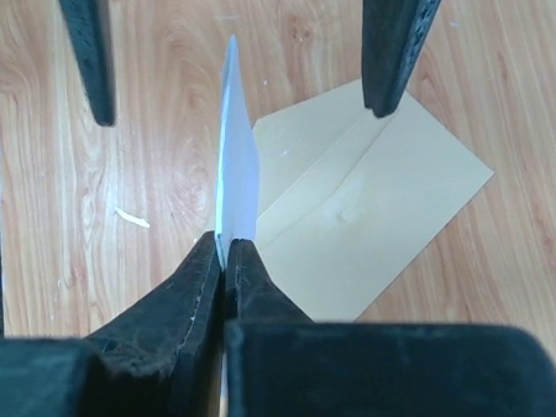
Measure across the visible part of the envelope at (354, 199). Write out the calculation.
True size ≈ 16.7 cm
Edges: (266, 116), (415, 257)
Size in the image = √((415 − 266)² + (257 − 116)²) = 205 px
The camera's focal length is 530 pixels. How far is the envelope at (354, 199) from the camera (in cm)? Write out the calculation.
Depth = focal length × true size ÷ size in the image = 530 × 16.7 ÷ 205 = 43.2 cm
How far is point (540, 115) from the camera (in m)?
0.45
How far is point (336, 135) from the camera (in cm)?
44.6
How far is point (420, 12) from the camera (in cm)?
12.9
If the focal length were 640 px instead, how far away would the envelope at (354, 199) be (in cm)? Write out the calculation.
Depth = focal length × true size ÷ size in the image = 640 × 16.7 ÷ 205 = 52.1 cm
